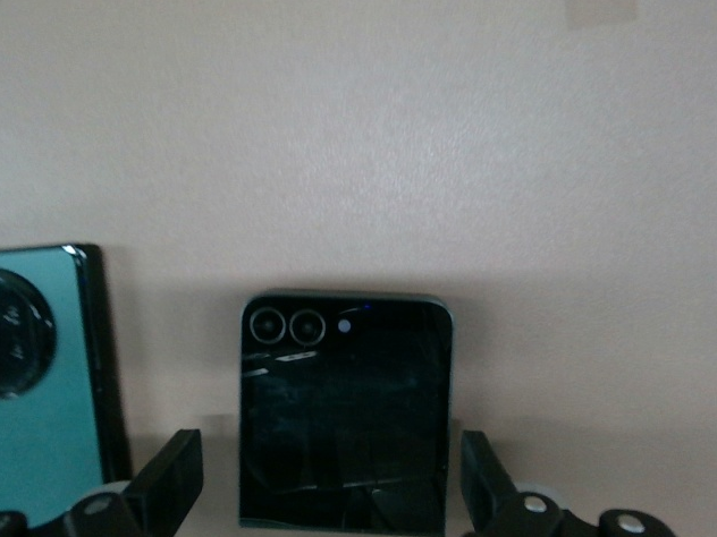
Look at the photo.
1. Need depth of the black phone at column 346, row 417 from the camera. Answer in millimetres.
147 millimeters.
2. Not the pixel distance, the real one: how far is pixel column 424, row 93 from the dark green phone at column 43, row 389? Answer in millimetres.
169 millimeters.
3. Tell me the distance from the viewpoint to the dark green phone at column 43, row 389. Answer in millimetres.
154 millimeters.
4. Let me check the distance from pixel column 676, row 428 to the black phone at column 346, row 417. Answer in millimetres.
118 millimeters.
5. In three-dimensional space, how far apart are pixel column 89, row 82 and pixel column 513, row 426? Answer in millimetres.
196 millimeters.
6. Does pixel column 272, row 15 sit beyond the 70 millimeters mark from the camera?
Yes.
